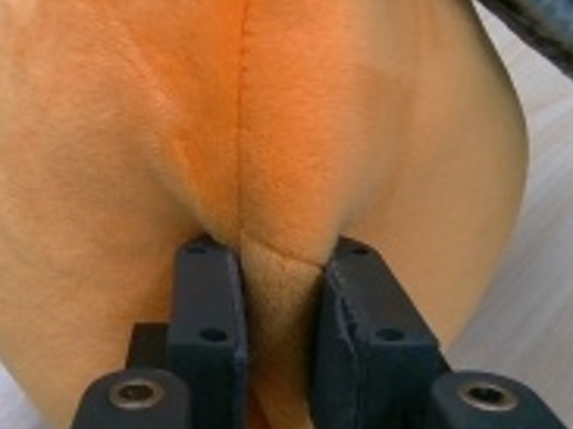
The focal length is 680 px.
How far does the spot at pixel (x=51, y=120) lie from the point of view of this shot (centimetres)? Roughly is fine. Approx. 9 cm.
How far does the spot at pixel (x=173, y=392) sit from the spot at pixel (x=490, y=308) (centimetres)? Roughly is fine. Approx. 17 cm.
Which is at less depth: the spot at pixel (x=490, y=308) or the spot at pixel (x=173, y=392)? The spot at pixel (x=173, y=392).
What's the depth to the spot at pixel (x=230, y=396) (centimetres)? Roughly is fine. Approx. 7 cm.
